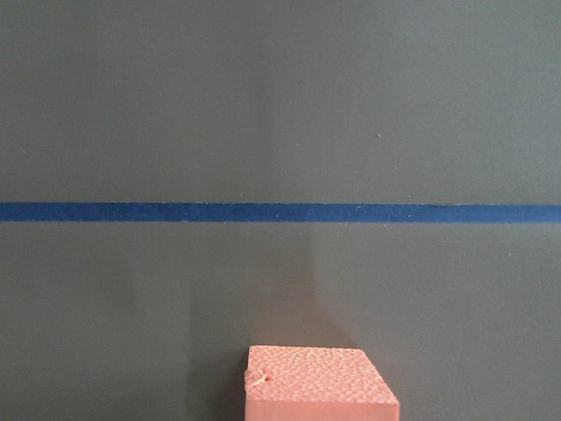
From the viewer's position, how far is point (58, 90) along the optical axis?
206mm

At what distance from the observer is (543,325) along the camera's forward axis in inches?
8.60

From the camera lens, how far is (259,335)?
0.212 meters

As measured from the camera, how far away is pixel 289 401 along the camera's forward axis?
15.2 cm

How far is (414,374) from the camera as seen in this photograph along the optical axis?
21.5 cm

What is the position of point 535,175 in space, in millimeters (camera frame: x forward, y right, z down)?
(217, 136, -19)

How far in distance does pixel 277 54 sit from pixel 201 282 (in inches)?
4.89

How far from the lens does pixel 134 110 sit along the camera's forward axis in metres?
0.208

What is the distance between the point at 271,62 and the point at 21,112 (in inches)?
5.10

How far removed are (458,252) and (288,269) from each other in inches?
3.58

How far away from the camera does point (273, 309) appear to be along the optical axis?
8.34 inches

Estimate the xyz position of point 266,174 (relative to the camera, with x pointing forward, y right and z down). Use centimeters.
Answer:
(21.1, -0.7, -2.0)

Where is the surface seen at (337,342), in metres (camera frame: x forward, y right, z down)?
(0.213, 0.030, 0.068)

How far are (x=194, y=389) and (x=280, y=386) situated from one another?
0.068 metres

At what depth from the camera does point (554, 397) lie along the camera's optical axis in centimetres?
21.9

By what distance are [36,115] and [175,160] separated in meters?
0.074

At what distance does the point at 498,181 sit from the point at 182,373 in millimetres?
194

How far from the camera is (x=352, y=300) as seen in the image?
0.214 meters
